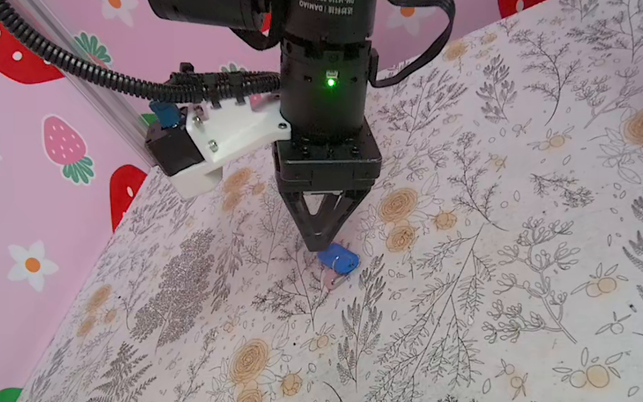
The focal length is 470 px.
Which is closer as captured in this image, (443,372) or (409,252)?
(443,372)

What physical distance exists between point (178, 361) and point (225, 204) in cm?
20.8

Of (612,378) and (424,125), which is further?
(424,125)

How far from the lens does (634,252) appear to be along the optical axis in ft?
0.913

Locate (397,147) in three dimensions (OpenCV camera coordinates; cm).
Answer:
(7.8, -4.7, 48.6)

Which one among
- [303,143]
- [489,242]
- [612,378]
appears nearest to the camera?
[612,378]

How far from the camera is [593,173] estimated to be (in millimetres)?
336

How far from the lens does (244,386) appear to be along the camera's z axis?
1.227 feet

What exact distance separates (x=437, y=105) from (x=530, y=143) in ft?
0.431

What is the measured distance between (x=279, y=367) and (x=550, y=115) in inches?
11.81

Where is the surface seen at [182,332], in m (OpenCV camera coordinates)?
(-0.135, 0.124, 0.463)

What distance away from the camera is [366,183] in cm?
31.2

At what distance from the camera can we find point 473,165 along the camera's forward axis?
0.408 m

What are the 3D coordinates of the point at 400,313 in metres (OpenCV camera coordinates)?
(0.059, 0.080, 0.340)

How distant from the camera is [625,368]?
23.6cm

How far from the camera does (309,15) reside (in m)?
0.276

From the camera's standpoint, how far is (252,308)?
0.433m

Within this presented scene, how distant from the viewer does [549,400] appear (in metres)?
0.244

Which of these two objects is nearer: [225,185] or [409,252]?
[409,252]

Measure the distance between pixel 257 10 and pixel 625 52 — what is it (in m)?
0.322

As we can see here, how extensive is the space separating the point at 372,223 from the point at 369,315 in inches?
3.76

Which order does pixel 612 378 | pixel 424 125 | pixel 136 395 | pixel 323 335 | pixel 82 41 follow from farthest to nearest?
pixel 82 41 > pixel 424 125 > pixel 136 395 > pixel 323 335 > pixel 612 378

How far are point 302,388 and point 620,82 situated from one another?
1.127ft
